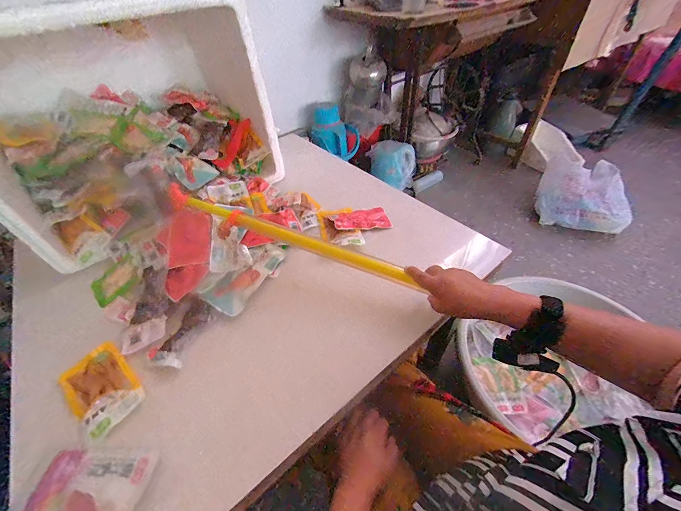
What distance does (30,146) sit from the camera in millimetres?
569

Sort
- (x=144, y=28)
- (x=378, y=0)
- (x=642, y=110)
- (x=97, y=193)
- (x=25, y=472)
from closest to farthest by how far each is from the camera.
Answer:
(x=25, y=472) < (x=97, y=193) < (x=144, y=28) < (x=378, y=0) < (x=642, y=110)

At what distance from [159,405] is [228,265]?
0.235 metres

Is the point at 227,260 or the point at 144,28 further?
the point at 144,28

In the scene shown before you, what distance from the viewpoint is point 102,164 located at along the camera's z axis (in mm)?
606

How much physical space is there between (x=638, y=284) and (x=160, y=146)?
1539 mm

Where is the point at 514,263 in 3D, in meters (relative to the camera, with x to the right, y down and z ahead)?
(0.685, 0.030, 1.137)

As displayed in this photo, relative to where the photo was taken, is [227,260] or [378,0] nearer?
[227,260]

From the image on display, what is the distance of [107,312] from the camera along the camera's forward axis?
513mm

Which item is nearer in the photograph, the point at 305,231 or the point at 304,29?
the point at 305,231

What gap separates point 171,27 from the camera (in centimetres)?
67.9

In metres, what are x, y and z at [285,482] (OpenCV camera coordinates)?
(-0.066, 0.270, 0.343)

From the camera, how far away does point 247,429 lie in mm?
384

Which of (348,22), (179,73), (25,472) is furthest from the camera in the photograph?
(348,22)

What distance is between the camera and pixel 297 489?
1.125 feet

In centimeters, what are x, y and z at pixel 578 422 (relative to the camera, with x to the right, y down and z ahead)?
(54.9, 38.4, 66.6)

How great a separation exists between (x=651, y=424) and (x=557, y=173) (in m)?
1.305

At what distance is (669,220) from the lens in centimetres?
114.1

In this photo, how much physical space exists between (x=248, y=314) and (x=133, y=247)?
0.298 metres

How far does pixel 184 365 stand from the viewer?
0.433m

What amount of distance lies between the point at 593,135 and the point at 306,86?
157.9cm

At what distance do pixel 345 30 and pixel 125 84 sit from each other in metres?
0.739

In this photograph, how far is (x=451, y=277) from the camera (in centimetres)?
42.9
